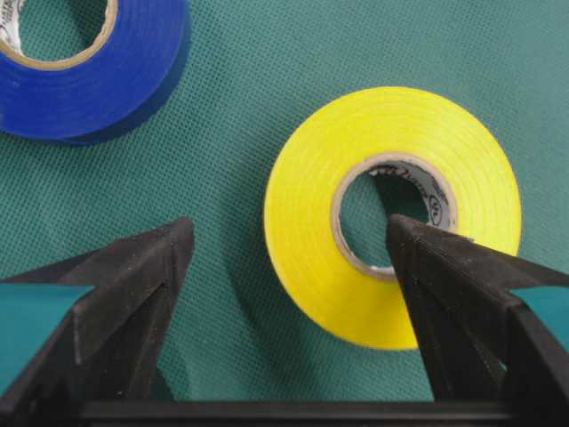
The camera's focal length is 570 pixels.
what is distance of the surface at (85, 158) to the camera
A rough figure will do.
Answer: The surface at (85, 158) has a depth from the camera of 0.17 meters.
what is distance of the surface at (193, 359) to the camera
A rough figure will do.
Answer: The surface at (193, 359) has a depth from the camera of 0.17 meters.
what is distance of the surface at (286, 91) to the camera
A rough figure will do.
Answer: The surface at (286, 91) has a depth from the camera of 0.18 meters.
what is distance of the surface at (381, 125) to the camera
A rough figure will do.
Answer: The surface at (381, 125) has a depth from the camera of 0.16 meters.
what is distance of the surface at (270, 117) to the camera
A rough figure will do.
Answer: The surface at (270, 117) has a depth from the camera of 0.18 meters.
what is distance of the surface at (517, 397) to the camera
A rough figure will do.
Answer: The surface at (517, 397) has a depth from the camera of 0.08 meters.
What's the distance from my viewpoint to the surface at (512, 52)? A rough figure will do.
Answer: The camera is separated from the surface at (512, 52) by 0.18 meters.
